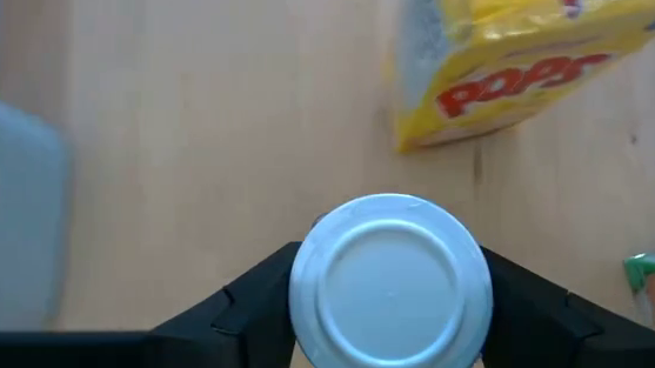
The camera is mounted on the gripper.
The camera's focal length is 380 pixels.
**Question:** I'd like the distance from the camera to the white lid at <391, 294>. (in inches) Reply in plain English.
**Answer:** Close to 3.2 inches.

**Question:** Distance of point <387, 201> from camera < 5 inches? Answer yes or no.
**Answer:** yes

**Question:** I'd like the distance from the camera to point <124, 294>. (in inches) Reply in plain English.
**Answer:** 8.5 inches or so.

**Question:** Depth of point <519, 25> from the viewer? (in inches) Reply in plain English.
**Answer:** Roughly 3.6 inches from the viewpoint.

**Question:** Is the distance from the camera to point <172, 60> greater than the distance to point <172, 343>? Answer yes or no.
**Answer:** yes

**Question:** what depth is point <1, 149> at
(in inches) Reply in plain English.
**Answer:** 7.2 inches.

